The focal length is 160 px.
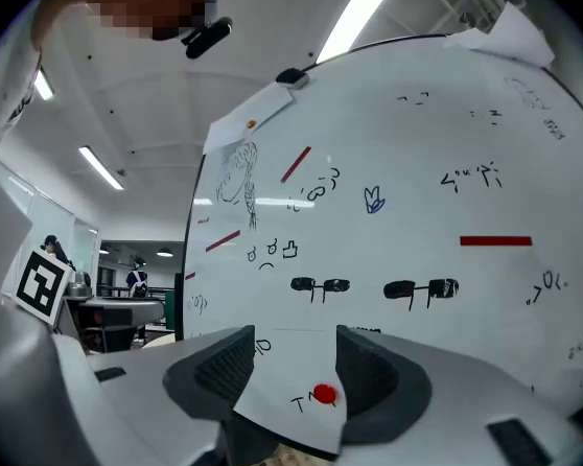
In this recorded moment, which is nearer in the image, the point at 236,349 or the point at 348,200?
the point at 236,349

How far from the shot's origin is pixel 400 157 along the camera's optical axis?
177 millimetres

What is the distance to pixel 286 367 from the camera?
0.581 ft

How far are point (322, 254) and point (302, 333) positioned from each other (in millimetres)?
109

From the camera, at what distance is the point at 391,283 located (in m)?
0.147

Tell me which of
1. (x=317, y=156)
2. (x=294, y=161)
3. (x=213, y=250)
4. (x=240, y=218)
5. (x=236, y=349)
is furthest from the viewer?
(x=213, y=250)

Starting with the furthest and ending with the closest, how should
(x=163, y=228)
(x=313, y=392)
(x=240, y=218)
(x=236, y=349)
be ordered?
(x=163, y=228) → (x=240, y=218) → (x=313, y=392) → (x=236, y=349)

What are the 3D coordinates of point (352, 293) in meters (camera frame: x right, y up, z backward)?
(0.071, -0.069, -0.166)

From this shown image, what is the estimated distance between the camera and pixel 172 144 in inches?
98.80

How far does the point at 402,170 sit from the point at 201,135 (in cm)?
342.3

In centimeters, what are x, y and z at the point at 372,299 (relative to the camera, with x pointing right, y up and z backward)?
(9.0, -7.2, -15.3)

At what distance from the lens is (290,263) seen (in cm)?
22.1

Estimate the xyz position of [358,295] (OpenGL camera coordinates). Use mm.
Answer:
(77, -70, -162)

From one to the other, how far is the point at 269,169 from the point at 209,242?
0.220 metres

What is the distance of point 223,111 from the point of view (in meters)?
2.151

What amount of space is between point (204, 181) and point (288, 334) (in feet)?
1.684

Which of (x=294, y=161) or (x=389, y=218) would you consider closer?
(x=389, y=218)

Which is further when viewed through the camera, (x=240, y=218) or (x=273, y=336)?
(x=240, y=218)

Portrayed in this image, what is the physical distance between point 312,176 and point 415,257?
0.600 ft

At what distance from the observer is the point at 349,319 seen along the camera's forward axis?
15.9 centimetres

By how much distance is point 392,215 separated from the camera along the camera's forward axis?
16.7cm

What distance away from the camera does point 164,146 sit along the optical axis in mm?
2497
